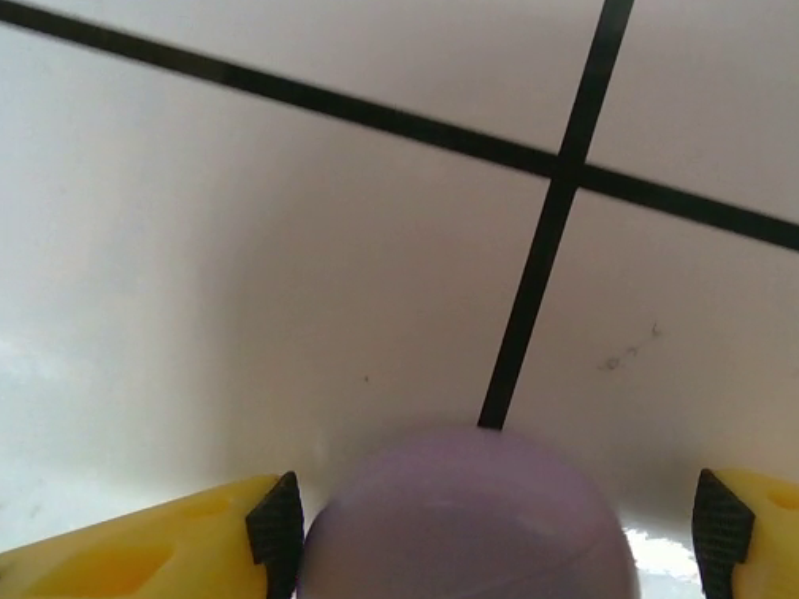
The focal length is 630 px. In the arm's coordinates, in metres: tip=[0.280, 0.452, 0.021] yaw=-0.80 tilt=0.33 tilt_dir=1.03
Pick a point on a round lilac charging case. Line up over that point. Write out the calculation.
Round lilac charging case: at (466, 545)
Going straight down, the gripper lands at: (495, 505)
Error right in the image ≈ -0.004 m
Error up in the image ≈ -0.002 m
Image right, in the arm's axes = (cos(yaw), sin(yaw)) = (cos(-0.80), sin(-0.80)) = (0.697, -0.717)
Image up, in the arm's axes = (-sin(yaw), cos(yaw)) = (0.717, 0.697)
Move = error right * image right + error up * image up = -0.004 * (0.697, -0.717) + (-0.002) * (0.717, 0.697) = (-0.004, 0.001) m
New position = tip + move = (0.280, 0.452) + (-0.004, 0.001) = (0.276, 0.453) m
Distance to move = sqrt((-0.004)^2 + 0.001^2) = 0.004 m
Already lined up (within 0.02 m)? 0.004 < 0.02, so yes
